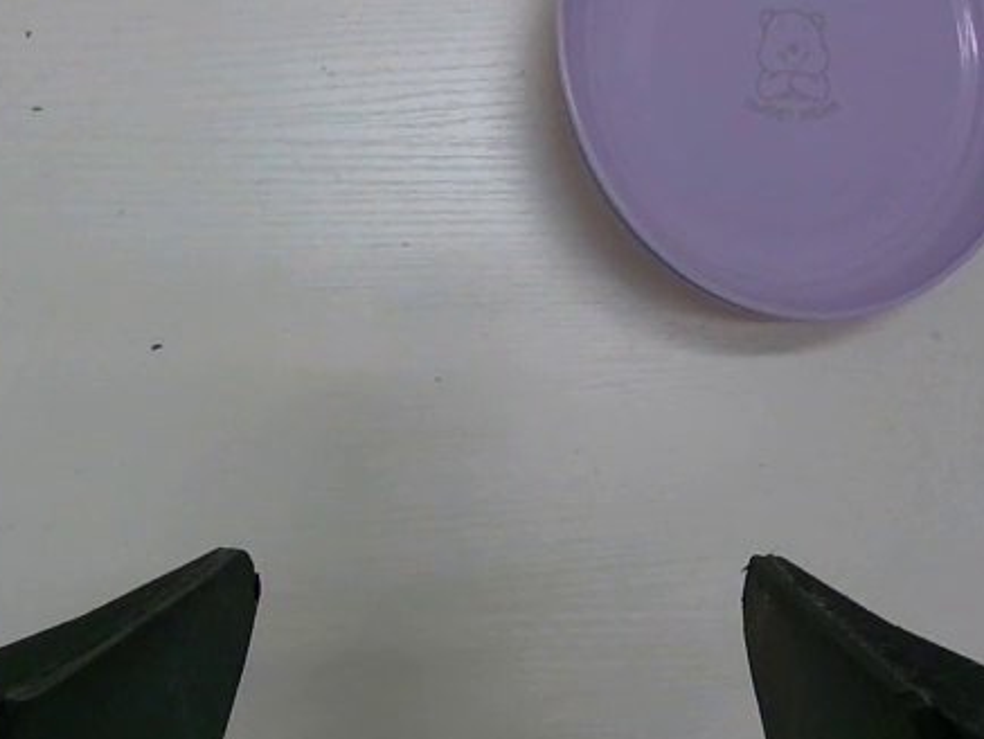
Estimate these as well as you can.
Laterally, the purple plate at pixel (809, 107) lies away from the gripper tips by 12 centimetres right.
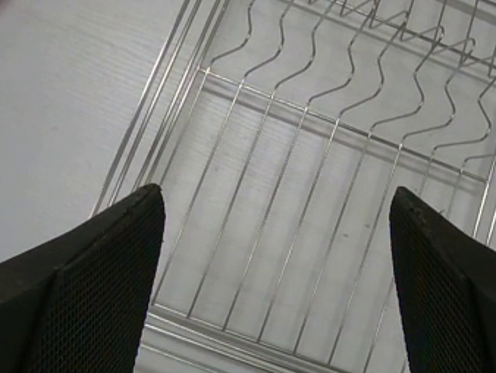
Laterally, the dish rack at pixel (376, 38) lies away from the gripper tips by 8 centimetres right.
